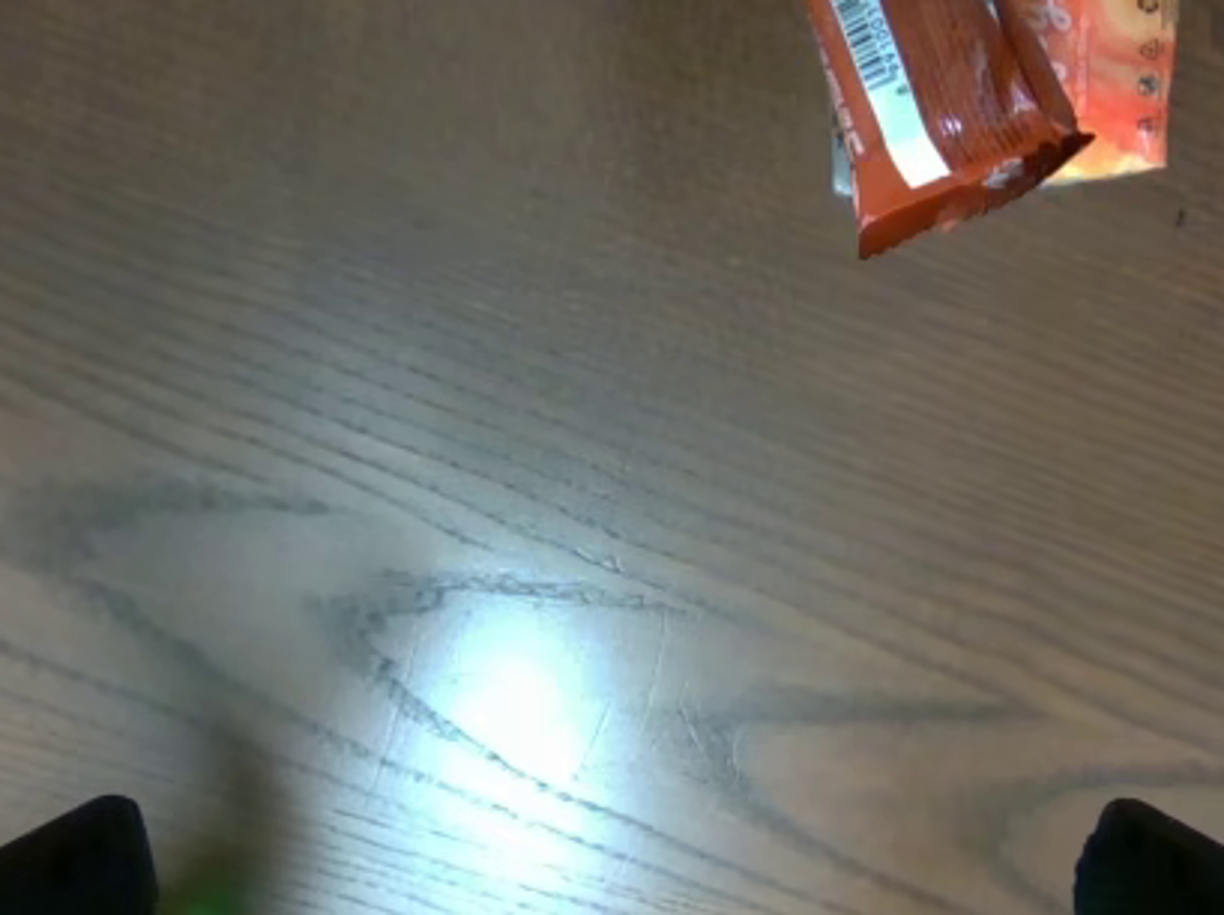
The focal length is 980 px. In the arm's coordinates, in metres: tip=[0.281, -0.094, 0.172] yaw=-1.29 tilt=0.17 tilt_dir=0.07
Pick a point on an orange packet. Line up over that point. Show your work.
Orange packet: pixel (983, 91)
Going straight down, the gripper lands at: (585, 442)
Error right in the image ≈ 0.081 m
Error up in the image ≈ 0.087 m
Image right, in the arm's axes = (cos(yaw), sin(yaw)) = (cos(-1.29), sin(-1.29)) = (0.277, -0.961)
Image up, in the arm's axes = (-sin(yaw), cos(yaw)) = (0.961, 0.277)
Move = error right * image right + error up * image up = 0.081 * (0.277, -0.961) + 0.087 * (0.961, 0.277) = (0.106, -0.054) m
Goal = tip + move = (0.281, -0.094) + (0.106, -0.054) = (0.387, -0.148) m
Length of the move = sqrt(0.106^2 + (-0.054)^2) = 0.119 m
Lined up before moving (within 0.02 m)? 0.119 >= 0.02, so no
